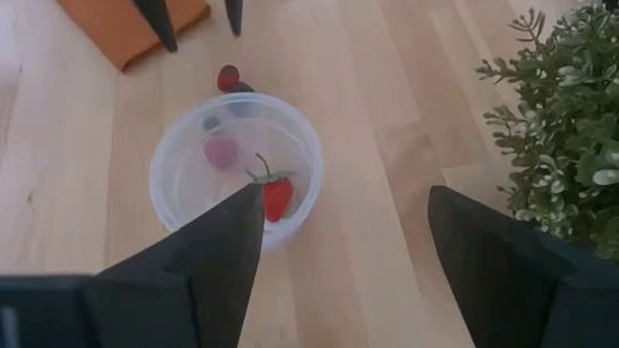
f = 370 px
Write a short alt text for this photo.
A clear plastic bowl with a strawberry in it sits on a wooden surface beside a leafy green plant.
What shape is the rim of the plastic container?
Round
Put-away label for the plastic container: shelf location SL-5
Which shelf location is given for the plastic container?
The plastic container goes to shelf location SL-5.
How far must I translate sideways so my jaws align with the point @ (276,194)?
4cm left.
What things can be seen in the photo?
Plastic container, strawberry, other small red and dark items, leafy plant, orange item, wooden surface, gripper fingers
